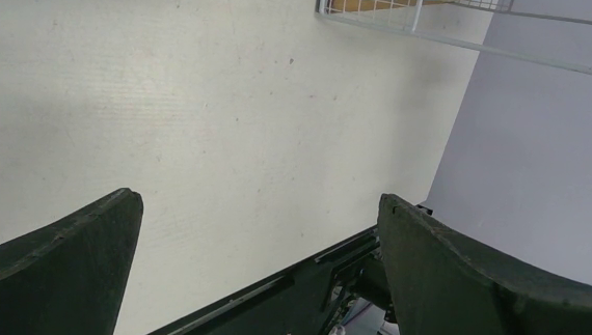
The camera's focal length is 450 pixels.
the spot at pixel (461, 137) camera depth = 88 cm
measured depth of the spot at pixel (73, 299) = 10 cm
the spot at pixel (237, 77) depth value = 31 cm
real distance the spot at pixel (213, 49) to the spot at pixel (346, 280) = 46 cm
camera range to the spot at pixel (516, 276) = 8 cm
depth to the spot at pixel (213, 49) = 28 cm
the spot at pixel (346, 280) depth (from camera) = 66 cm
